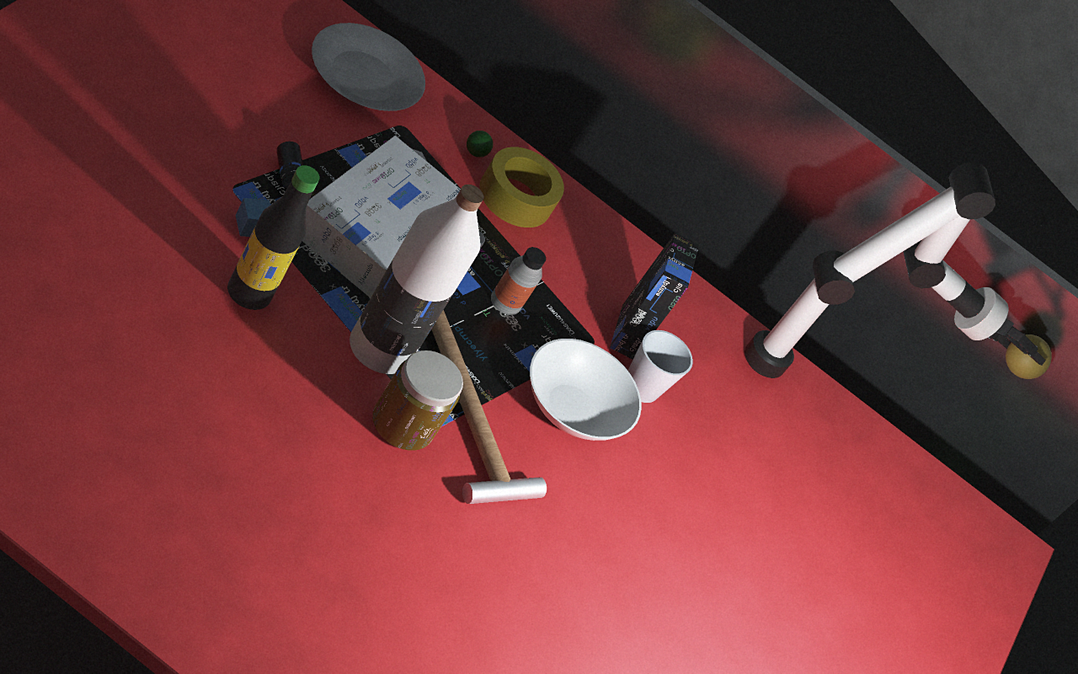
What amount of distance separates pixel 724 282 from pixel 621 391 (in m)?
0.53

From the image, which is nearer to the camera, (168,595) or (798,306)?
(168,595)

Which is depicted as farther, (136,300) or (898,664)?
(898,664)

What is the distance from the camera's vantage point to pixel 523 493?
240.1cm

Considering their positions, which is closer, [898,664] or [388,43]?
[898,664]

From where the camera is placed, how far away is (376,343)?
2416mm

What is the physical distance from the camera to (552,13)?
292.6cm

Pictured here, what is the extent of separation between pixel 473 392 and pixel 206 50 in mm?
662

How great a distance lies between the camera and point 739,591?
8.148 ft

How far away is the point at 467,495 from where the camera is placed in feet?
7.78

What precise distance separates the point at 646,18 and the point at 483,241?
0.51 metres

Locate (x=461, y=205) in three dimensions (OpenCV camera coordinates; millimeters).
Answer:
(-94, -158, 2267)

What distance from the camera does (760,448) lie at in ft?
8.76

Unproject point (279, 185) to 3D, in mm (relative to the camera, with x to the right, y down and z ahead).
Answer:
(-358, -209, 2586)

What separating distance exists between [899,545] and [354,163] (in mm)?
949

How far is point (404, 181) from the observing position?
2.61 m

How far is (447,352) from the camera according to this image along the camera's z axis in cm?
249.7
